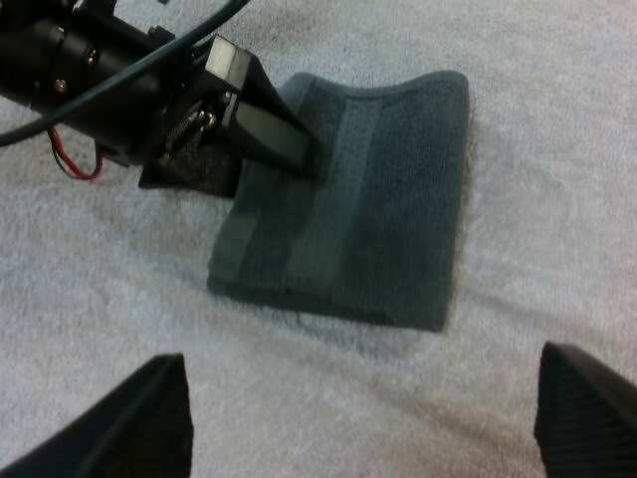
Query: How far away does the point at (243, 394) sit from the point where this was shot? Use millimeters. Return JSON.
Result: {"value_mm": 357}
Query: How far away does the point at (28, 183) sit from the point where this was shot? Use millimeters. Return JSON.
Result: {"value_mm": 423}
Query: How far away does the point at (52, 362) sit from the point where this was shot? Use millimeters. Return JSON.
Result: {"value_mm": 382}
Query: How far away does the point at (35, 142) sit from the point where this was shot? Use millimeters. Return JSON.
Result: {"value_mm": 433}
